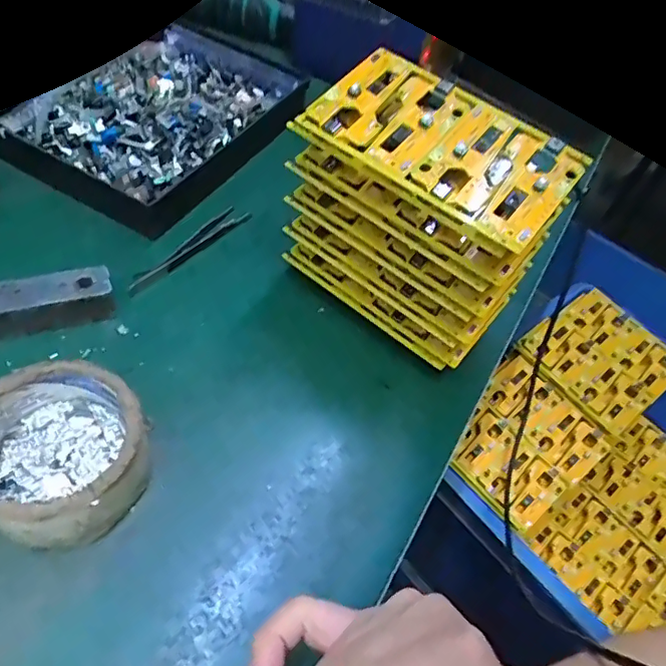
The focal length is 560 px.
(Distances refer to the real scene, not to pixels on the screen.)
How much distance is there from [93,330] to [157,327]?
0.131ft

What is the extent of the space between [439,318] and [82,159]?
1.002 ft

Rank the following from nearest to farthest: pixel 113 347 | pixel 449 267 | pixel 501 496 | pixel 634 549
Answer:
1. pixel 449 267
2. pixel 113 347
3. pixel 501 496
4. pixel 634 549

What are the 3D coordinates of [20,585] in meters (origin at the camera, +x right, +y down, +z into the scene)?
(-0.151, 0.122, 0.270)

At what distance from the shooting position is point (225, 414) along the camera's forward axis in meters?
0.341

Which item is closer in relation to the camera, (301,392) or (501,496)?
(301,392)

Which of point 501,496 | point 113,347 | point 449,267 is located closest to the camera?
point 449,267

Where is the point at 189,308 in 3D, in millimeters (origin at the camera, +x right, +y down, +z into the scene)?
(-100, -17, 388)

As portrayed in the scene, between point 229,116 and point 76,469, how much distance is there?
31.7 cm

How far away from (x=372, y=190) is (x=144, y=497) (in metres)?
0.213

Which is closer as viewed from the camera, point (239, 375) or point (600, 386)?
point (239, 375)

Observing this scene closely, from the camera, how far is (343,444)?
0.344 meters

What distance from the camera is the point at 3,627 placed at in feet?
0.850

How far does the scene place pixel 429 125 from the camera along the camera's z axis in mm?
304

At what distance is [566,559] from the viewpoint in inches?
25.50

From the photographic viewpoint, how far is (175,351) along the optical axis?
36.5cm

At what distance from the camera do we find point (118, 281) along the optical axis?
1.272ft

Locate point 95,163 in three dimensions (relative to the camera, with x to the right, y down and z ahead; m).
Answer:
(-0.186, -0.132, 0.438)

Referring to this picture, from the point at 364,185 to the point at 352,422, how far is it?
145 mm

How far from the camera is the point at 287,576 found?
0.964 feet

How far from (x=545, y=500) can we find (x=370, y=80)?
0.463m

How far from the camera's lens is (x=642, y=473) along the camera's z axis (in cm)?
73.4

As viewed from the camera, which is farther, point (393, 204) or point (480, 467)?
point (480, 467)
